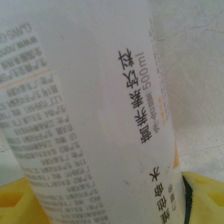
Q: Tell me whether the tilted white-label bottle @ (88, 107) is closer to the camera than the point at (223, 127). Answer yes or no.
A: yes
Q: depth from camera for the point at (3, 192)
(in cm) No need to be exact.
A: 7
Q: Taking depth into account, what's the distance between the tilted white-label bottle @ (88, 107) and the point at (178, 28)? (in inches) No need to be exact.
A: 3
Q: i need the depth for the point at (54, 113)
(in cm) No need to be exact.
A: 5
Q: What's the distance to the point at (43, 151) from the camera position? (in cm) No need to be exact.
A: 5
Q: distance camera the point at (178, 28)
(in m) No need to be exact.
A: 0.09
